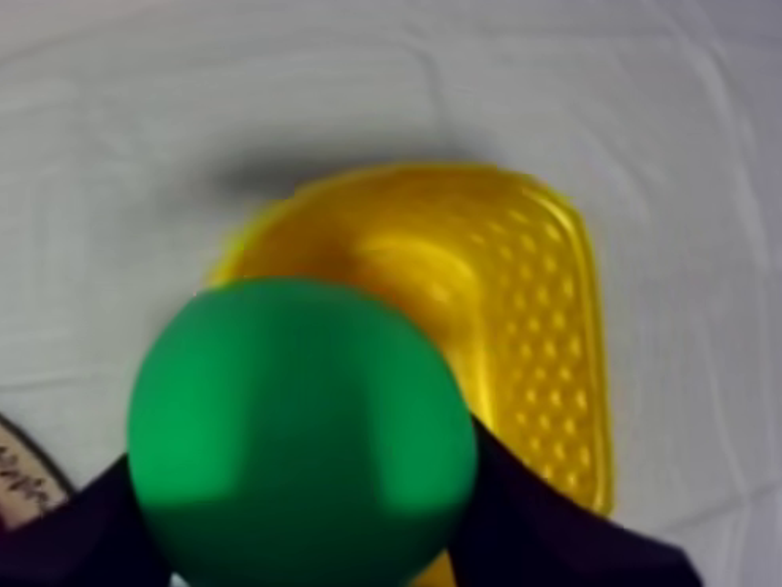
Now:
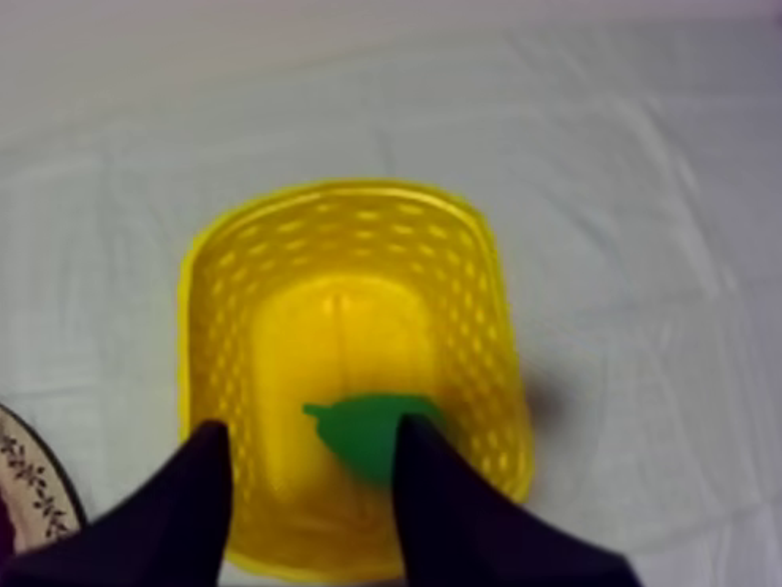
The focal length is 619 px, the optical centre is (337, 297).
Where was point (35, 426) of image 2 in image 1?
[26, 428]
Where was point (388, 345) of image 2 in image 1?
[436, 323]
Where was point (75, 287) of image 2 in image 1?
[51, 252]
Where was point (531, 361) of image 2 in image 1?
hidden
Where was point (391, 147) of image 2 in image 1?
[435, 76]
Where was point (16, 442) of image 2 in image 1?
[6, 450]
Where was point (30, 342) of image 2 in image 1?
[5, 324]
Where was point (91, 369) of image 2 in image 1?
[83, 356]
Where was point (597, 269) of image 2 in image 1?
[656, 237]
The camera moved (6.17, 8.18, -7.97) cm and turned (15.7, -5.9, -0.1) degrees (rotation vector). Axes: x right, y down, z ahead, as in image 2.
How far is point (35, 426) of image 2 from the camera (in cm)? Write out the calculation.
Match in image 1: (26, 428)
Lens distortion: too large to triangulate
Depth by eye ≈ 42.2 cm
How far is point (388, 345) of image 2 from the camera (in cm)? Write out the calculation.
Match in image 1: (436, 323)
Lens distortion: small
Corrected for the turn = (436, 323) rotated by (-15.7, 5.9, 0.1) degrees = (510, 502)
Disparity in y = 502 − 345 = 157 px
Pixels from centre = 502 − 297 = 205 px
Depth = (focal length × move down − pixels from centre × move ahead) ÷ disparity = (619 × 8.18 − 205 × (-7.97)) ÷ 157 = (5063.42 − (-1633.85)) ÷ 157 = 6697.27 ÷ 157 = 42.7 cm
